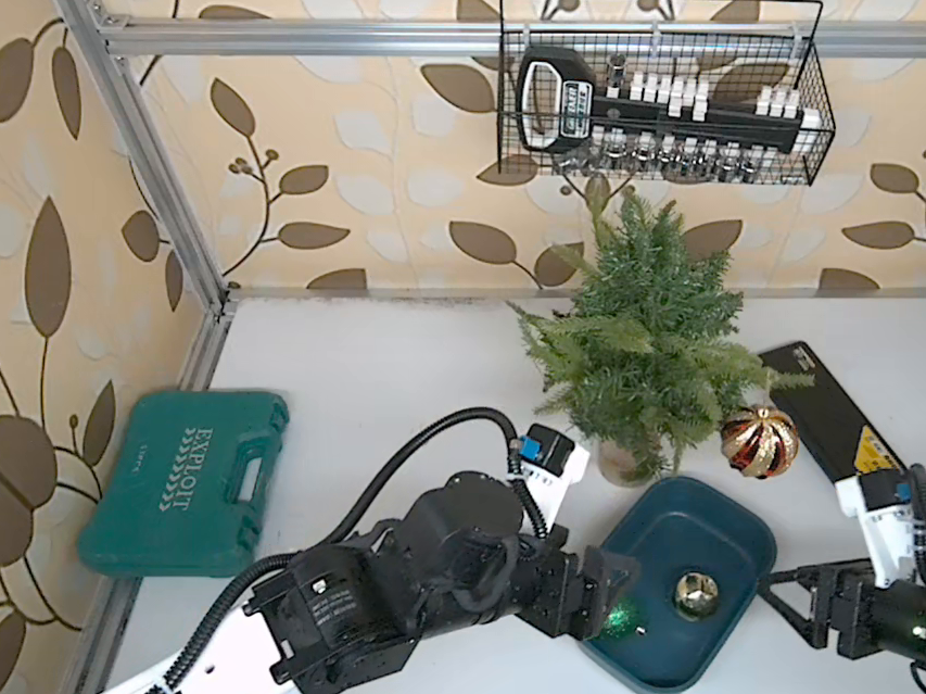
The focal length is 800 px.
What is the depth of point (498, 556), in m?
0.504
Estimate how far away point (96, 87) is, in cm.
97.4
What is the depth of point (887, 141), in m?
1.061
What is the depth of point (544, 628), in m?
0.590
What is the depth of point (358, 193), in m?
1.132
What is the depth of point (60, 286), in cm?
92.1
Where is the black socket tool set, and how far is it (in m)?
(569, 102), 0.859 m
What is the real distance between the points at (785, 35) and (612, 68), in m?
0.242
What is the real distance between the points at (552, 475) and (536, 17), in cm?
59.5
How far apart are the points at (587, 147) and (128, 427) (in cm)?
68.0
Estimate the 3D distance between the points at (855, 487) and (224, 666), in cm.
48.8
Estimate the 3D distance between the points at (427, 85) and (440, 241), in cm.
25.5
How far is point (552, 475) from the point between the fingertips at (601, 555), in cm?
12.5
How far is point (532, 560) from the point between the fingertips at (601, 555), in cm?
13.0
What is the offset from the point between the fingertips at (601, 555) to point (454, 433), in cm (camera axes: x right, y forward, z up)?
-12.2, -2.9, 10.6
